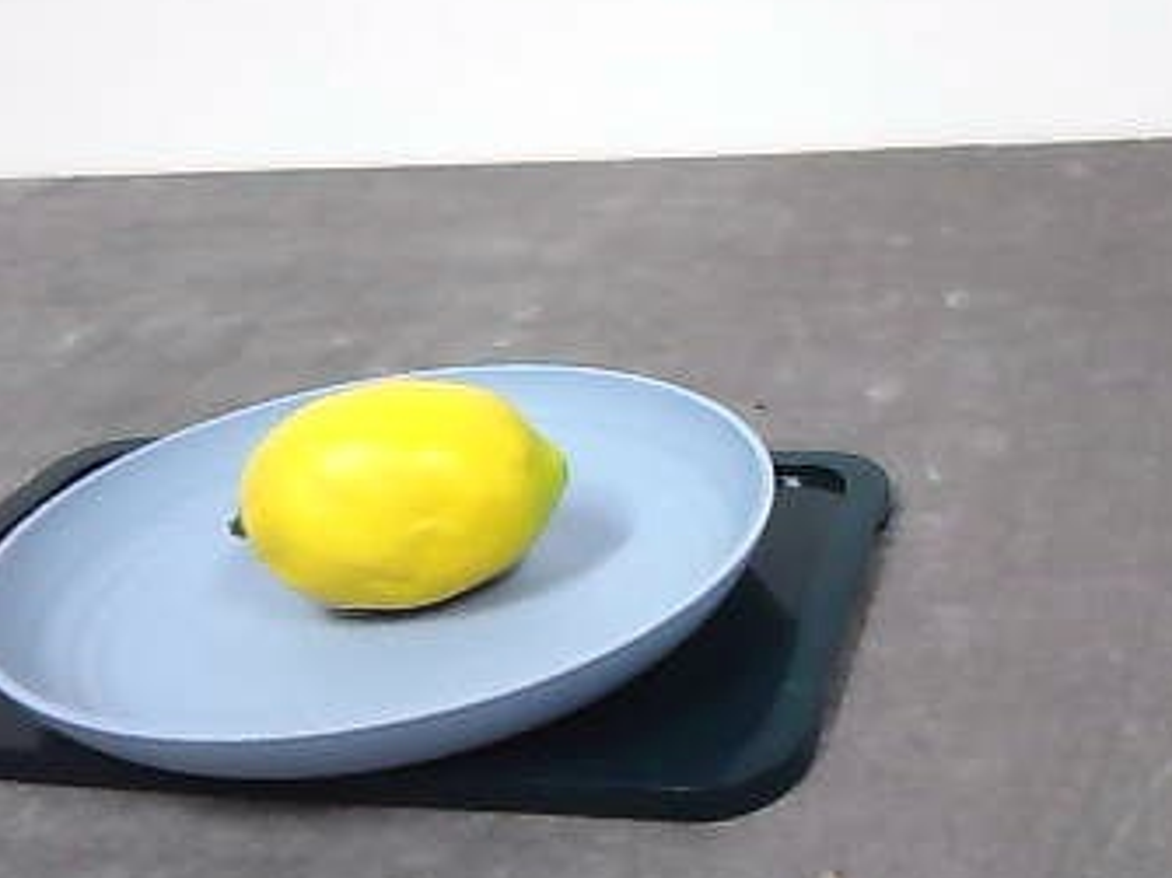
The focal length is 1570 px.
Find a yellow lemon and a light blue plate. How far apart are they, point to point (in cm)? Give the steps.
Yellow lemon: pixel (397, 494), depth ≈ 38.5 cm
Light blue plate: pixel (110, 641), depth ≈ 40.9 cm
Difference in the image plane ≈ 8.8 cm
Depth difference = 40.9 - 38.5 = 2.4 cm
Straight-line distance = √(difference in the image plane² + depth difference²) = √(8.8² + 2.4²) = 9.1 cm
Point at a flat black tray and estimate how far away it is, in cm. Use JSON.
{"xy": [739, 725], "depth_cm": 36.6}
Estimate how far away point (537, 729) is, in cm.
37.1
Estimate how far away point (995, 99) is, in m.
0.757
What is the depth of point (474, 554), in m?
0.397
